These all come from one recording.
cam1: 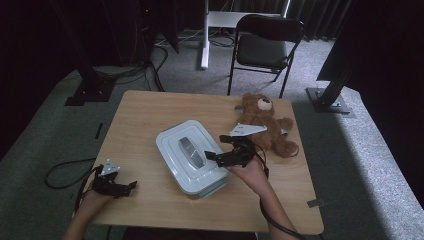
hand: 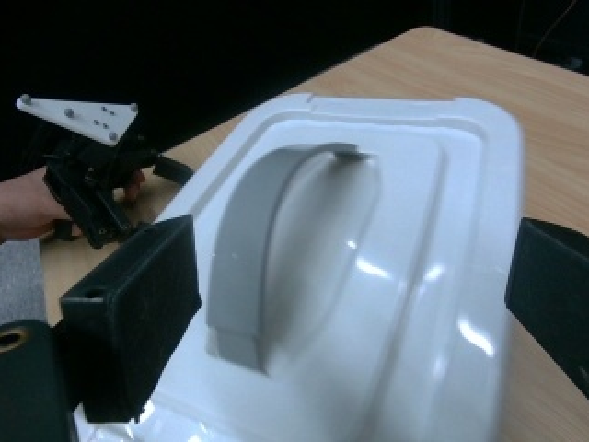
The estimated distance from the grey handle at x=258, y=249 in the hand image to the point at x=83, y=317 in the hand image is 8.2 centimetres.
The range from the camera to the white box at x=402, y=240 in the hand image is 17.7 centimetres.
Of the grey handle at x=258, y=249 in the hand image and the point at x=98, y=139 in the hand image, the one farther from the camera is the point at x=98, y=139 in the hand image.
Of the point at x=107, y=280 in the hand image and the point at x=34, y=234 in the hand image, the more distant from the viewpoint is the point at x=34, y=234 in the hand image.
